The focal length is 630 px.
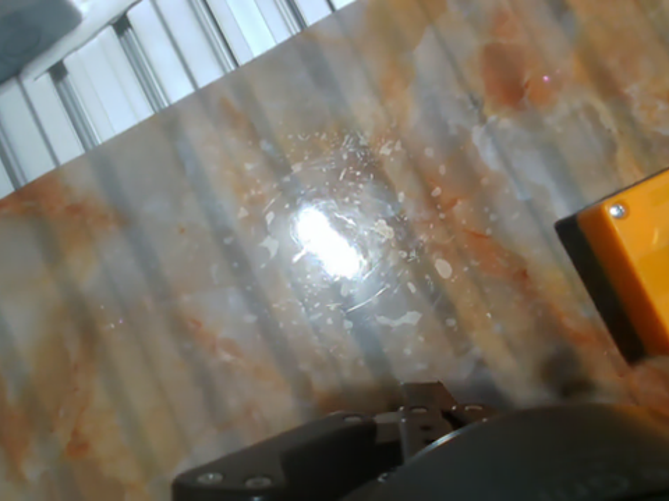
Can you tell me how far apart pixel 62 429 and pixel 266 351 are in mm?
120

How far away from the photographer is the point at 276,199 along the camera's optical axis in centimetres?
35.5

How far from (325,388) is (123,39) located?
23.2 centimetres

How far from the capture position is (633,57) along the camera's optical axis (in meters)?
0.36

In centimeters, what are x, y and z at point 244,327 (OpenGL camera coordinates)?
(-5.0, -4.3, -34.8)

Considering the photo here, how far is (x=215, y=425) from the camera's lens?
342mm

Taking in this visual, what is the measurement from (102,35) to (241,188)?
123mm

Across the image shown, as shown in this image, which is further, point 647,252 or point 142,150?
point 142,150

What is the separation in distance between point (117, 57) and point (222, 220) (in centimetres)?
11.4

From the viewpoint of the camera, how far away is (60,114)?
14.24 inches

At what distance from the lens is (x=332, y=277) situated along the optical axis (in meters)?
0.35

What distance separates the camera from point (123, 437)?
34.2 centimetres

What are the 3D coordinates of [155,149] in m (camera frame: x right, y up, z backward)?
(-0.102, 0.058, -0.358)

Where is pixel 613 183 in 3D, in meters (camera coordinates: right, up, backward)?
(0.154, 0.037, -0.354)

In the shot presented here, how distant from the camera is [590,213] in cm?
30.2

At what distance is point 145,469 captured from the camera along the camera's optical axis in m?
0.34

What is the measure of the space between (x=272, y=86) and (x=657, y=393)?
10.62 inches

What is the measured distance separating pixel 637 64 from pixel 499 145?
9.0 cm

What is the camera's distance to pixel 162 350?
0.35 meters

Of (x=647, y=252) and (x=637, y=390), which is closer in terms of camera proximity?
(x=647, y=252)

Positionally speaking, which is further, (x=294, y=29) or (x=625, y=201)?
(x=294, y=29)
